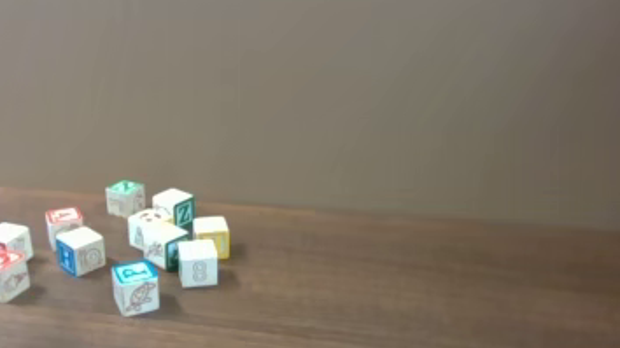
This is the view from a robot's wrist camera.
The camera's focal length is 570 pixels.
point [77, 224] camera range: 506 mm
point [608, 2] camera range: 562 mm
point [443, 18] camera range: 570 mm
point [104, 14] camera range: 577 mm
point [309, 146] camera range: 621 mm
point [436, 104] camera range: 600 mm
